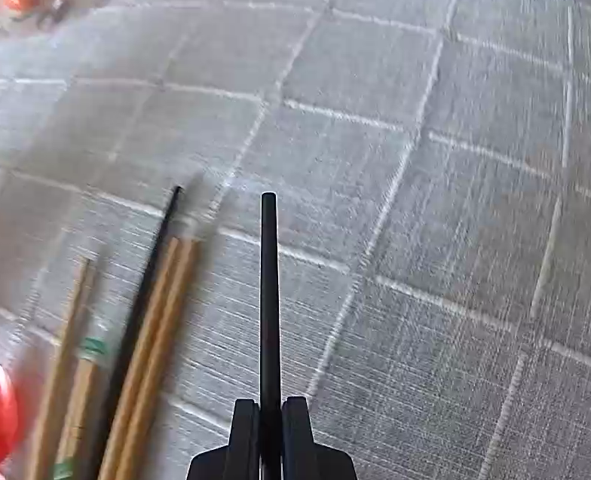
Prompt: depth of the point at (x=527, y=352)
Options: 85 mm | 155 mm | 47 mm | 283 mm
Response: 155 mm

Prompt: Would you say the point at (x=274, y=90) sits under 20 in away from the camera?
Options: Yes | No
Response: Yes

